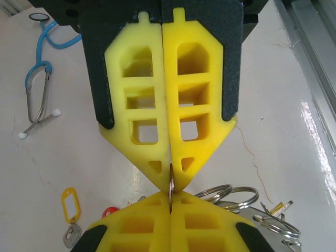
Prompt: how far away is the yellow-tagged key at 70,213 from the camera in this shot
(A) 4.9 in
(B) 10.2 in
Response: B

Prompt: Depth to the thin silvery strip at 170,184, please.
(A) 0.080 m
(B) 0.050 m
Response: A

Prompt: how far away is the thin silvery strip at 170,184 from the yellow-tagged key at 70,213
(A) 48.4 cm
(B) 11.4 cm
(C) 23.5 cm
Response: C

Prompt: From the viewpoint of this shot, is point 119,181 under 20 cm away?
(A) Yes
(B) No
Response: B

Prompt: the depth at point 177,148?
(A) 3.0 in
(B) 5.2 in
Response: A

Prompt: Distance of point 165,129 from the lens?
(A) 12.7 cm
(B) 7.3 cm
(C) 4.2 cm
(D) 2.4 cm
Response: B

